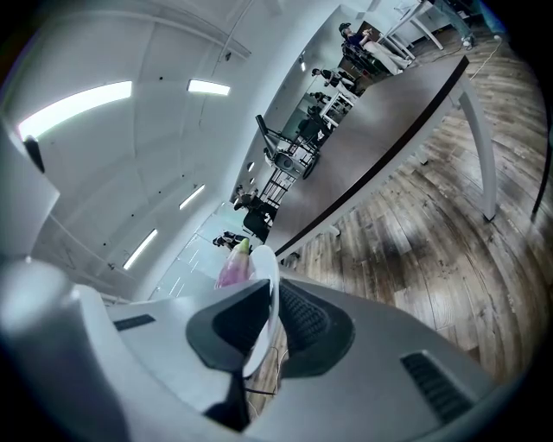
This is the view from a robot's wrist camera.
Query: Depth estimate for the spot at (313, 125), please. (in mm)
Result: 2670 millimetres.
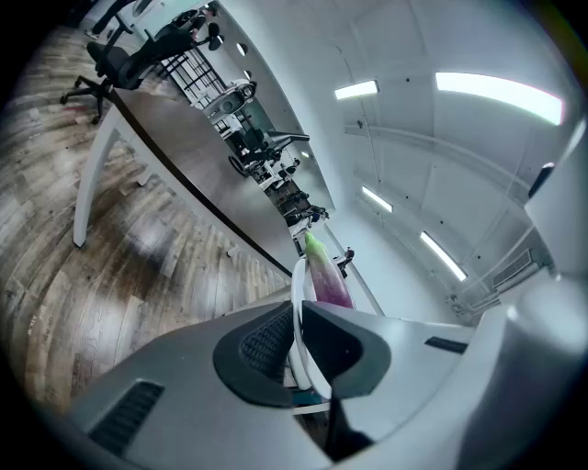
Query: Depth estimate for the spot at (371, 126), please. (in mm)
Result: 2627 millimetres.
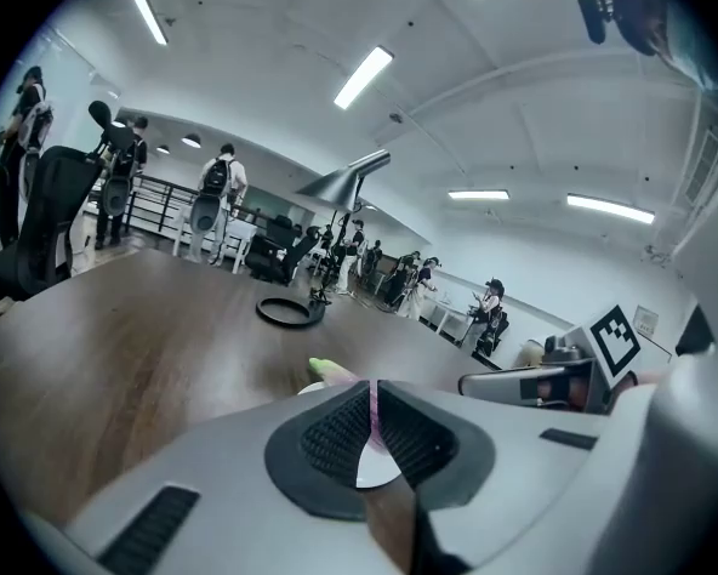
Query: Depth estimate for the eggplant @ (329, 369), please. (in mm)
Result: 255 millimetres.
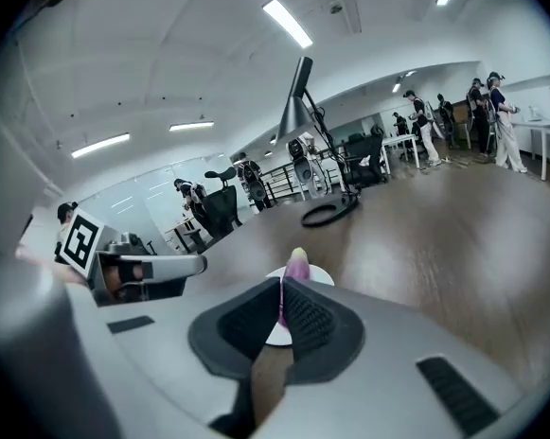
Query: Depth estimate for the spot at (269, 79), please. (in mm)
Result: 2590 millimetres.
